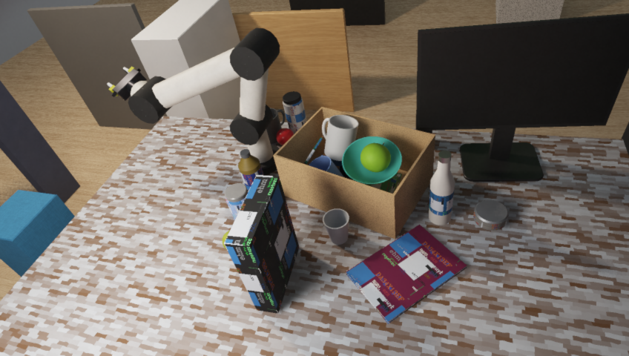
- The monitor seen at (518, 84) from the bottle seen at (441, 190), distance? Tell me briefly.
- Best guess: 0.349 m.
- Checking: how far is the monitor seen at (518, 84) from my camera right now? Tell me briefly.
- Around 1.080 m.
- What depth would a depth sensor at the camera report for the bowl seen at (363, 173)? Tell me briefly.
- Close to 1.163 m.
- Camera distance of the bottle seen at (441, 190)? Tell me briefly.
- 1.045 m.
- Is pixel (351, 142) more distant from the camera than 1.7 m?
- no
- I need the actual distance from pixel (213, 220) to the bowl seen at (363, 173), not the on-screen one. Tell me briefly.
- Estimated: 0.484 m.
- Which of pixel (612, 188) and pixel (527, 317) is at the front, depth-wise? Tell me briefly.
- Pixel (527, 317) is closer to the camera.
